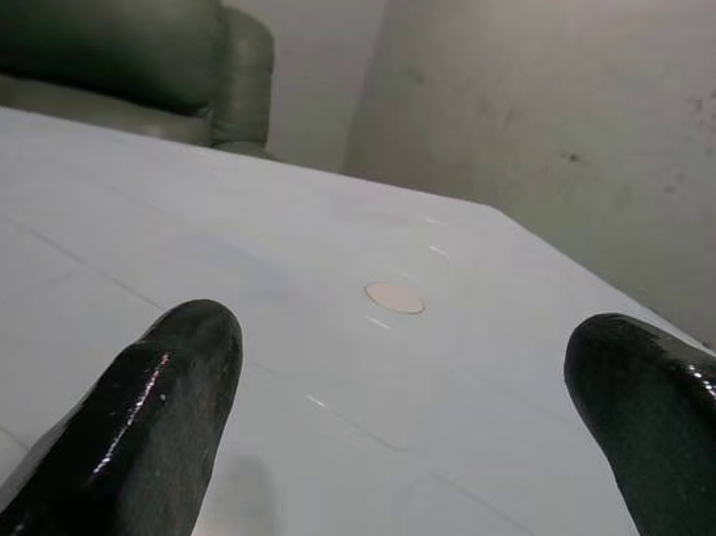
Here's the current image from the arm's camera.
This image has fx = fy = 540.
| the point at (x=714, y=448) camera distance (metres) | 0.063 |
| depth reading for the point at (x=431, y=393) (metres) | 0.318 |
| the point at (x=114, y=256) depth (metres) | 0.353 |
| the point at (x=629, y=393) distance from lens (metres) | 0.081 |
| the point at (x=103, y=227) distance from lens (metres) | 0.389 |
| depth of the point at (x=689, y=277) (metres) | 0.831 |
